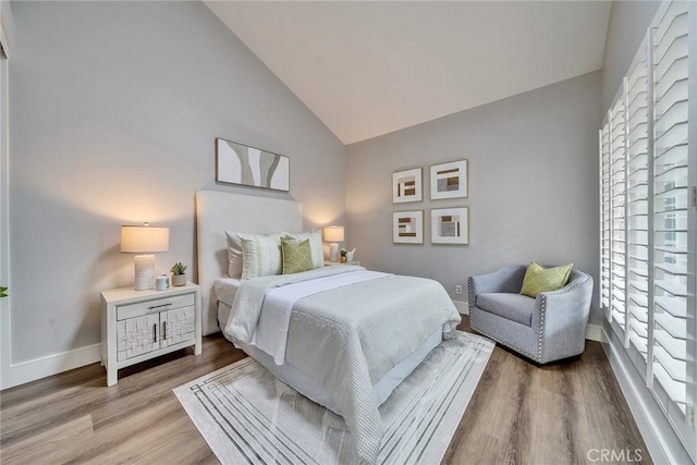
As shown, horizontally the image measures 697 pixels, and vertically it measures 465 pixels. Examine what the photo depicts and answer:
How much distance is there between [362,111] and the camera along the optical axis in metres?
3.84

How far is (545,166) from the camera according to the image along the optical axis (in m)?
2.87

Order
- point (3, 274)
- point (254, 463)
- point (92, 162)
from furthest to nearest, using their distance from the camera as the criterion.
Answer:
point (92, 162) → point (3, 274) → point (254, 463)

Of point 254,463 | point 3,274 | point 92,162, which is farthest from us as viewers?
point 92,162

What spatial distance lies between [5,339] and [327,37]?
12.8 ft

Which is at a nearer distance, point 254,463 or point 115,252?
point 254,463

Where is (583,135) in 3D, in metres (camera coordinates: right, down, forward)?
(2.40, -0.99, 2.66)

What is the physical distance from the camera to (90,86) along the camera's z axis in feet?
7.30

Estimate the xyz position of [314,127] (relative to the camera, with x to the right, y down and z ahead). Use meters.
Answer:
(-0.54, -1.66, 4.14)

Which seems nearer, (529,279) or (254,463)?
(254,463)

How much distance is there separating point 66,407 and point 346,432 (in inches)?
70.7

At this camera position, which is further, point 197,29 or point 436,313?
point 197,29

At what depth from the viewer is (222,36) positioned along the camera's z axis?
10.1 feet

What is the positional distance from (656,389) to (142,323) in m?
3.24

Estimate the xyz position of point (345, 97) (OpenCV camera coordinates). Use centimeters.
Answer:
(-4, -191, 369)

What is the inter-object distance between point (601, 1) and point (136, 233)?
13.9 ft

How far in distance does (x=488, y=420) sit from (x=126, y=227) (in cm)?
295

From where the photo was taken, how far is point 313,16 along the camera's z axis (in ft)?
9.25

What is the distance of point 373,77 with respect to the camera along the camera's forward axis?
10.8ft

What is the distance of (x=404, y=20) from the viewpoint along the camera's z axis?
2.60 meters

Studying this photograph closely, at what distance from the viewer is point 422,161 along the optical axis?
3.74 metres

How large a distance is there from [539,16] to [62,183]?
427 centimetres

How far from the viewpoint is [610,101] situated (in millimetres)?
2234
